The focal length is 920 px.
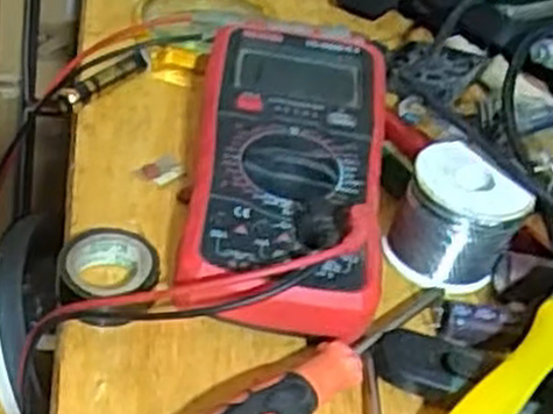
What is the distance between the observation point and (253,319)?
405mm

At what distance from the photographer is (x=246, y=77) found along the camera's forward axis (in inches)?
19.48

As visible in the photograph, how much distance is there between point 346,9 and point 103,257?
0.295 meters

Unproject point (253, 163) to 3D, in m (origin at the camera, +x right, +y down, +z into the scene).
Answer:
(-0.013, -0.020, 0.442)

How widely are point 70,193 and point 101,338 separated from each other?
98mm

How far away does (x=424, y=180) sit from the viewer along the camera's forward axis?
45.3 cm

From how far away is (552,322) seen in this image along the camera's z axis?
410 mm

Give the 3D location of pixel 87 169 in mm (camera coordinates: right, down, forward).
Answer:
(-100, -20, 480)

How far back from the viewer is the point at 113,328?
405 millimetres

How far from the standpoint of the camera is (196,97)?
0.547 metres

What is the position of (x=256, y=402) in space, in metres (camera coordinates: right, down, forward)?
(-0.009, 0.076, 0.360)

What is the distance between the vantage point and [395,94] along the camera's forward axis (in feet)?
1.907

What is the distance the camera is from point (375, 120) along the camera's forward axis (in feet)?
1.591

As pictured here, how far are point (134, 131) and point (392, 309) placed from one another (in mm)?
170

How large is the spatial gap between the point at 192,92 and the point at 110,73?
0.050 m

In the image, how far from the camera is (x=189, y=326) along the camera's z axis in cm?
41.3
